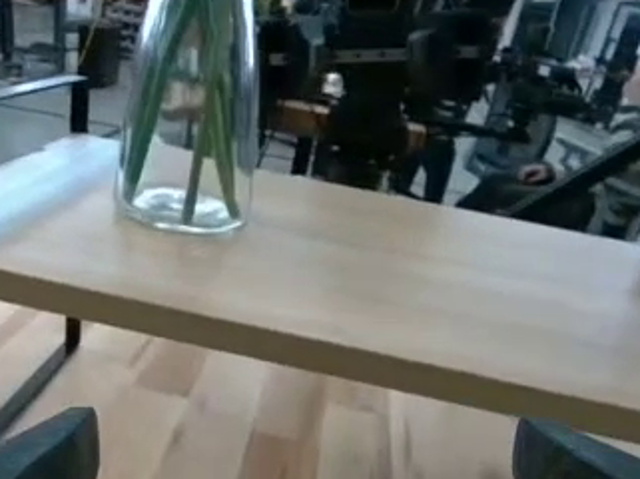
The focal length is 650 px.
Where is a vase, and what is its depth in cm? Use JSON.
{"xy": [188, 150], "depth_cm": 26.0}
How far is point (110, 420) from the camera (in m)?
0.385
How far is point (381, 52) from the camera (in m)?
0.532
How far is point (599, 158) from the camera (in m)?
0.744
